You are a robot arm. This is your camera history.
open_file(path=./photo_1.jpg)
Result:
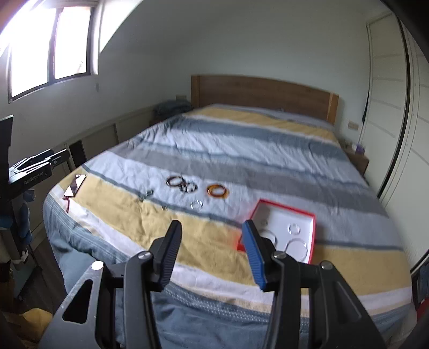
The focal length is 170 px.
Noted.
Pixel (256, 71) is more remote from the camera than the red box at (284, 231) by 112.7cm.
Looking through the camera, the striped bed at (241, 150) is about 93.6cm away.
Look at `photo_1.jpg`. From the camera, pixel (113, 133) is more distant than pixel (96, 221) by 106.2cm.
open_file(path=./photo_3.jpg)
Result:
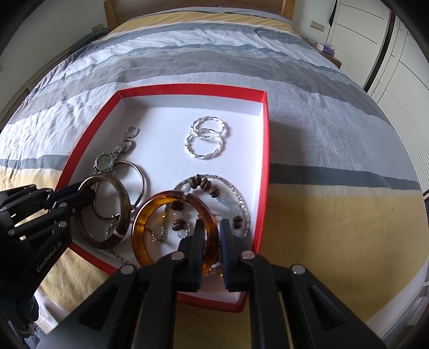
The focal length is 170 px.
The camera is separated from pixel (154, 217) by 13.8cm.
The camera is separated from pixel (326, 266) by 11.1cm.
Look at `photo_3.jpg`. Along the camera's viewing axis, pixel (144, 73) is 26.2cm out.
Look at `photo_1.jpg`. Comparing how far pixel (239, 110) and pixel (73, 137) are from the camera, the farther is pixel (239, 110).
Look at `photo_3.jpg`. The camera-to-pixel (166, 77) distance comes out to 24.3cm.
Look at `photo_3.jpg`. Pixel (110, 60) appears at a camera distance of 34.8cm.
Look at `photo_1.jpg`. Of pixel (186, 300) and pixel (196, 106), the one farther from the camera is pixel (196, 106).
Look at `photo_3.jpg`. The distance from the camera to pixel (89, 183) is 13.8cm.
